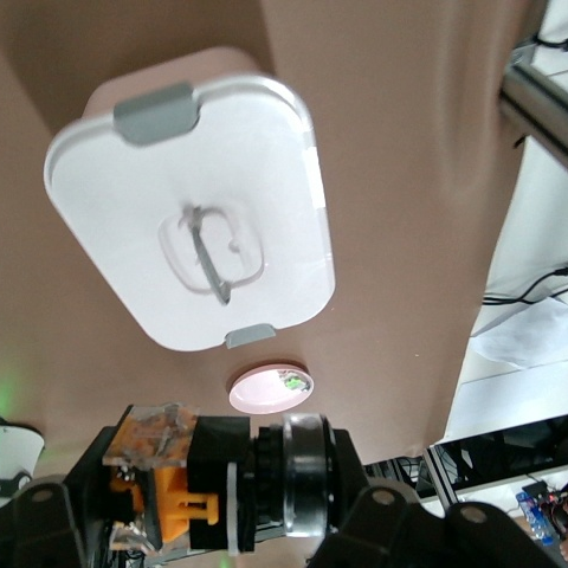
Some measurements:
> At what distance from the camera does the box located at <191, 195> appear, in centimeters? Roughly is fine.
approximately 42 centimeters
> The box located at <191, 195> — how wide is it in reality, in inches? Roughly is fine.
approximately 9 inches
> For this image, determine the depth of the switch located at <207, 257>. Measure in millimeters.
approximately 478 millimeters
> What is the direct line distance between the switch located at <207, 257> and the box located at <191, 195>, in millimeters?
approximately 79 millimeters
